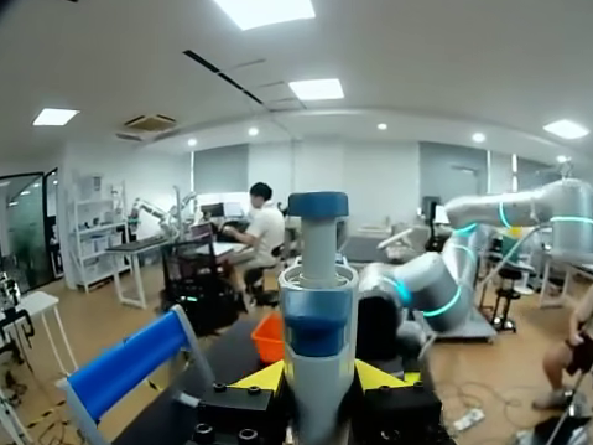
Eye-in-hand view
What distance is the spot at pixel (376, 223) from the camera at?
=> Around 5.31 m
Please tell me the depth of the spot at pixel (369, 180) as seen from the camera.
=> Around 5.29 m
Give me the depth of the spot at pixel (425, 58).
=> Around 1.97 m
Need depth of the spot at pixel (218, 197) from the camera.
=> Around 6.21 m
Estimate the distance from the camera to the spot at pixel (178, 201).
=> Around 3.09 m
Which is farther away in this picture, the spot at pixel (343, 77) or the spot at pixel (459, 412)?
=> The spot at pixel (343, 77)
